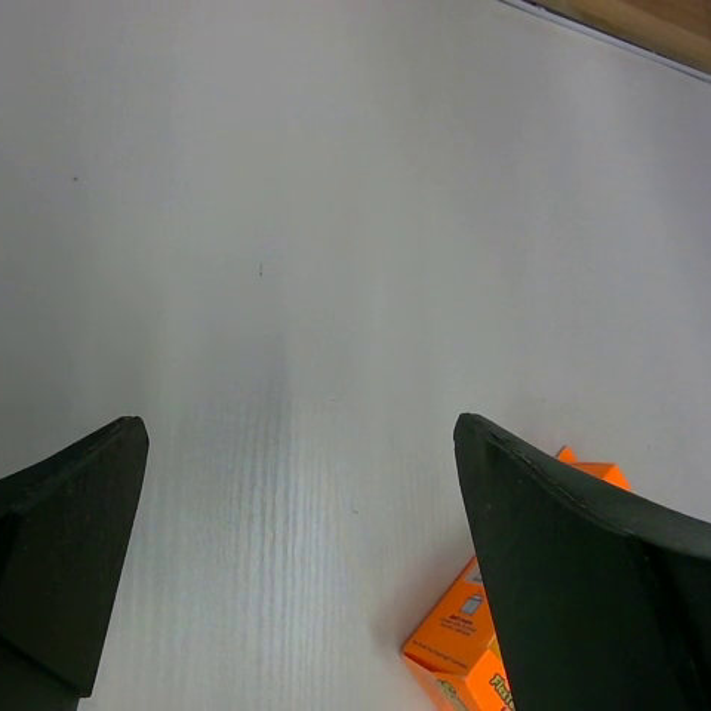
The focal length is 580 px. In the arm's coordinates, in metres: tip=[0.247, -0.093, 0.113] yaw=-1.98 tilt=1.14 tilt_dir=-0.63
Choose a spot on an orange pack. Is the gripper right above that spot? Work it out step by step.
Orange pack: at (454, 655)
Going straight down, the gripper lands at: (197, 451)
Offset right in the picture ≈ 0.105 m
Offset up in the picture ≈ -0.082 m
Picture right, in the arm's axes = (cos(yaw), sin(yaw)) = (cos(-1.98), sin(-1.98)) = (-0.398, -0.917)
Picture up, in the arm's axes = (-sin(yaw), cos(yaw)) = (0.917, -0.398)
Move = offset right × picture right + offset up × picture up = 0.105 × (-0.398, -0.917) + (-0.082) × (0.917, -0.398) = (-0.117, -0.064) m
Goal = tip + move = (0.247, -0.093) + (-0.117, -0.064) = (0.130, -0.157) m
Length of the move = √((-0.117)² + (-0.064)²) = 0.133 m
Lined up (within 0.02 m)? 0.133 ≥ 0.02, so no
